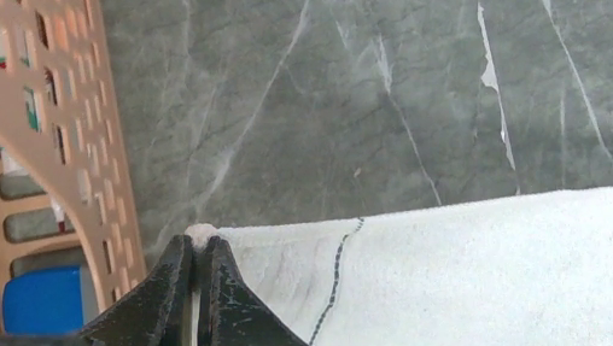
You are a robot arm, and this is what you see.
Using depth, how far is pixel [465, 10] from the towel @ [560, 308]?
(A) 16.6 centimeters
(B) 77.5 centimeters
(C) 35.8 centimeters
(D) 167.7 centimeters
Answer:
A
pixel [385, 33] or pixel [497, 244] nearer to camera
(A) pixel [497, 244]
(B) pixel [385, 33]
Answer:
A
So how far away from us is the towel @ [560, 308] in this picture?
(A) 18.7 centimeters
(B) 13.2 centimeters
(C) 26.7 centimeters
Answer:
C
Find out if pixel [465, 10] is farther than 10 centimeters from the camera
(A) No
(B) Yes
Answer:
B
